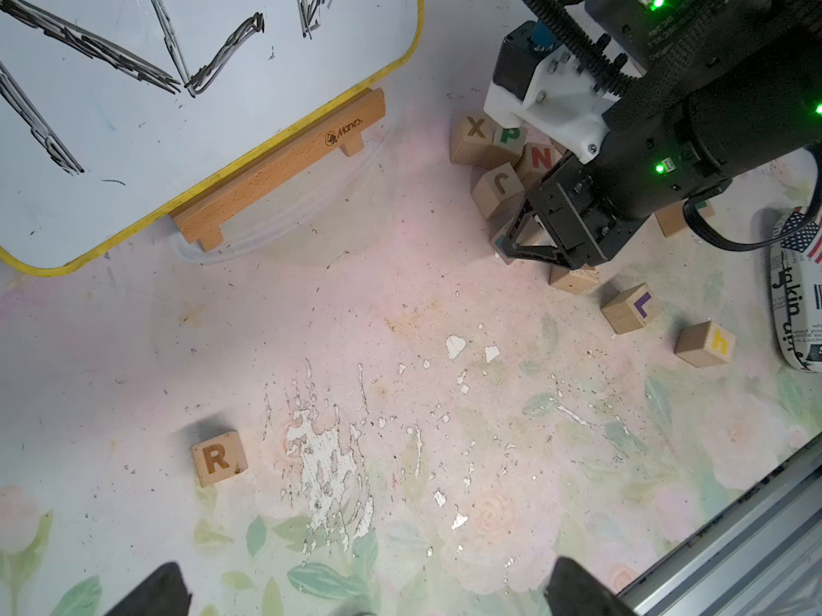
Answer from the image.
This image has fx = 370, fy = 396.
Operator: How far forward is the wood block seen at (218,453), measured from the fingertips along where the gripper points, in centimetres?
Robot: 15.0 cm
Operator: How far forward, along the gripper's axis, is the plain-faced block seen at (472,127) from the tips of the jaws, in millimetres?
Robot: 324 mm
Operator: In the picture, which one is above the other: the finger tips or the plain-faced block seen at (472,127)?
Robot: the plain-faced block seen at (472,127)
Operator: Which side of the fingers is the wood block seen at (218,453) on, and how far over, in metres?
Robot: 0.108 m left
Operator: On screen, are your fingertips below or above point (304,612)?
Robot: above
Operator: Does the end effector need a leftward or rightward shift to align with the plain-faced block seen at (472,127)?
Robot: right
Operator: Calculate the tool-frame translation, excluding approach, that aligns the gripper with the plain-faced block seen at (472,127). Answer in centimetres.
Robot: 9.6 cm right, then 10.8 cm up
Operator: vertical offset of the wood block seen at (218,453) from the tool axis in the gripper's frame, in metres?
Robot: 0.096 m down
